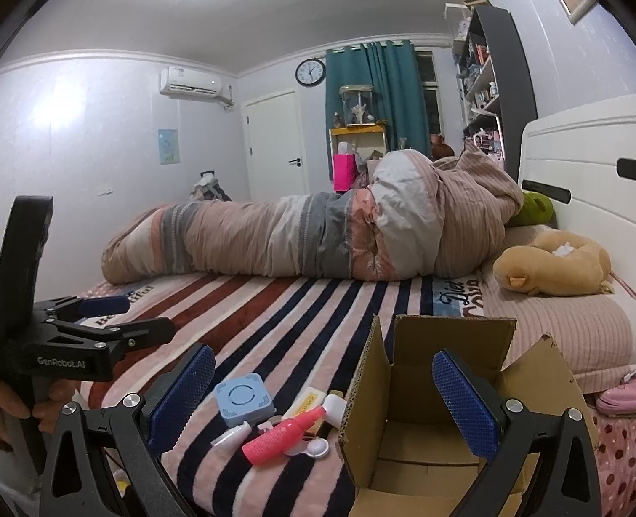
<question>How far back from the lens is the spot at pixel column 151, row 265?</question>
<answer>33.1 inches.</answer>
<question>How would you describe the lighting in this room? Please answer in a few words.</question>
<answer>Bright and fairly even indoor lighting.</answer>
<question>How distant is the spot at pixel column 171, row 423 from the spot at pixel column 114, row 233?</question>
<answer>99.3 inches.</answer>
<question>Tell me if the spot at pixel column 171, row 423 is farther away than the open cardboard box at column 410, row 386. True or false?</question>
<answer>False.</answer>
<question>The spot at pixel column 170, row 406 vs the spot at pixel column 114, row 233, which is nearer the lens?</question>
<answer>The spot at pixel column 170, row 406.</answer>
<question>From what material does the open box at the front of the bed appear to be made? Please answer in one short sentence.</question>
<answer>The open box appears to be made of brown cardboard.</answer>
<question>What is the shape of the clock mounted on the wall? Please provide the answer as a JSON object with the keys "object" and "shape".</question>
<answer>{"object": "wall clock", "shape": "round"}</answer>
